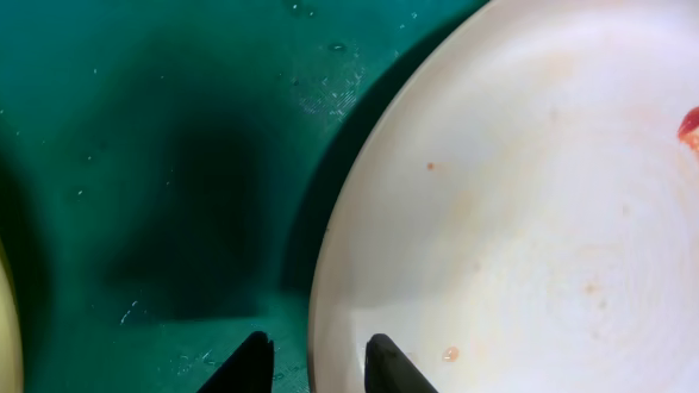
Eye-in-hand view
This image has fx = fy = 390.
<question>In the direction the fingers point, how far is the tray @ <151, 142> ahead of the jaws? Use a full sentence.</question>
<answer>To be level with the tray @ <151, 142>, the gripper must still advance 0.9 in.</answer>
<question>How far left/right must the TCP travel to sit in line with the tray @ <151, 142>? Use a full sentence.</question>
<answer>Relative to the jaws, the side-to-side position of the tray @ <151, 142> is 1.6 in left.</answer>
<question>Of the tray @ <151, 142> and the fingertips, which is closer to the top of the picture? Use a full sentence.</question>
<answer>The tray @ <151, 142> is closer to the top edge than the fingertips.</answer>
